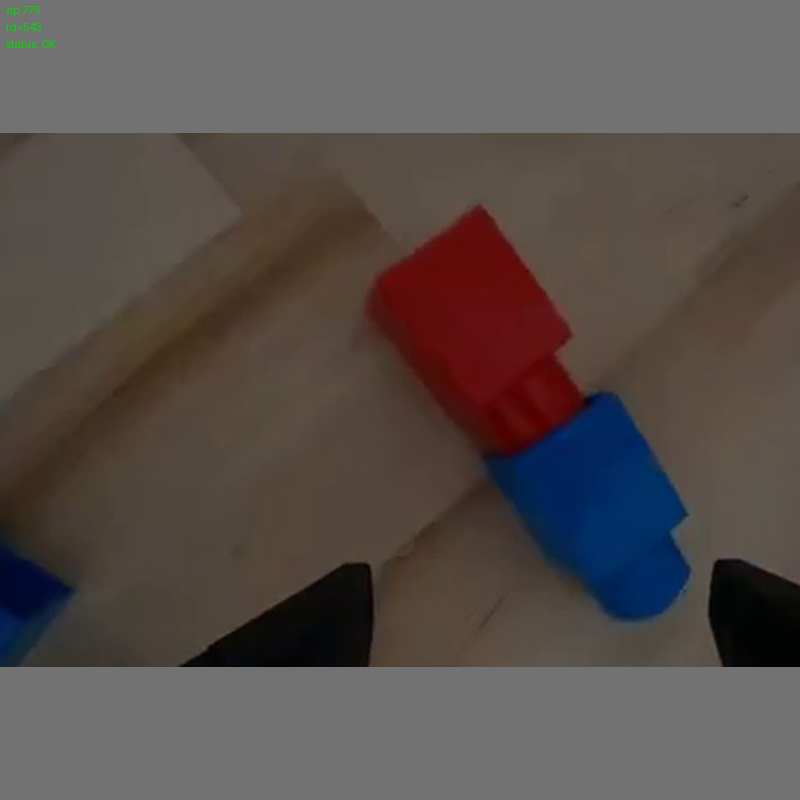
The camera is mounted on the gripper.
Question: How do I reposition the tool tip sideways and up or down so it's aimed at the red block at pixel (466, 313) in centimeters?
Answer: left by 1.5; up by 3.6

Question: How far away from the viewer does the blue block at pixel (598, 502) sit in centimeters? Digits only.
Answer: 16.6

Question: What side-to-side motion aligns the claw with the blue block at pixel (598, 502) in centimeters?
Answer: right by 1.7

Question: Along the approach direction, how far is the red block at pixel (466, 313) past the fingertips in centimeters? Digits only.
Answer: 6.2

